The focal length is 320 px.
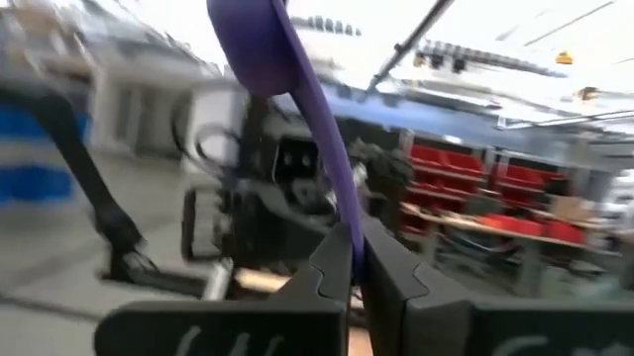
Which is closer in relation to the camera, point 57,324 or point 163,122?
point 57,324

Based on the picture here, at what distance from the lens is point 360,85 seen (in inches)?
169.88

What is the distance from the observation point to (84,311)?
1807mm

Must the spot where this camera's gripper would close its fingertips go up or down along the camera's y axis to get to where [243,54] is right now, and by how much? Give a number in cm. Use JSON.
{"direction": "up", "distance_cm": 5.2}

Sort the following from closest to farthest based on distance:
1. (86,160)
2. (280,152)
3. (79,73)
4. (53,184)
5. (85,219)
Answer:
(280,152) → (86,160) → (53,184) → (85,219) → (79,73)

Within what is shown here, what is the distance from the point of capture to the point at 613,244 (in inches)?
110.36

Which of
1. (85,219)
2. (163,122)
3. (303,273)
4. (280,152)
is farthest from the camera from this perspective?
(163,122)

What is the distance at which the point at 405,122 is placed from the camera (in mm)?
4287

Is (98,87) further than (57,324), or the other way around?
(98,87)

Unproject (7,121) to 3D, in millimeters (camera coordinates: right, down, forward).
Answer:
(-2486, -471, 2551)

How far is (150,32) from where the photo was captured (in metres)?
4.016

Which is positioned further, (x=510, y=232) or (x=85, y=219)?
(x=85, y=219)

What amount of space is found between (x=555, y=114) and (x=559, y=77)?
55.1cm

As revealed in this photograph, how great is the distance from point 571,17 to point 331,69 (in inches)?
100.54

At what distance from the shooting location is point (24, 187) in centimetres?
269.3

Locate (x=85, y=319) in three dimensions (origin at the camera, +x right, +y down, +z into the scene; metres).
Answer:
(-1.276, 0.772, 1.747)

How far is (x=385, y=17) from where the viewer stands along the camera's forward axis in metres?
3.268

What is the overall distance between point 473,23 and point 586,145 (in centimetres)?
217.1

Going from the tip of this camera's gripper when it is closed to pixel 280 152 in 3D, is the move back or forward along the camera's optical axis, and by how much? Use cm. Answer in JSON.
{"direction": "forward", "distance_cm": 17.4}

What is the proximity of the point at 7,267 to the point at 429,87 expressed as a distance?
4426mm

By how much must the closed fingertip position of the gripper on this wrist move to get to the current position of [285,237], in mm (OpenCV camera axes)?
(-32, 20, 102)

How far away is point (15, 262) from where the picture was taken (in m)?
2.188

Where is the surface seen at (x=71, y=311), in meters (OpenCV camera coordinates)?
(-1.390, 0.744, 1.796)

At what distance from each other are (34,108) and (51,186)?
3.010 metres

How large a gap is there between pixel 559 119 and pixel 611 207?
1.688 metres

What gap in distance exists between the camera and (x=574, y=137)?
13.021ft

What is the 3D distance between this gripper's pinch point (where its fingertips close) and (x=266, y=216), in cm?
12.4
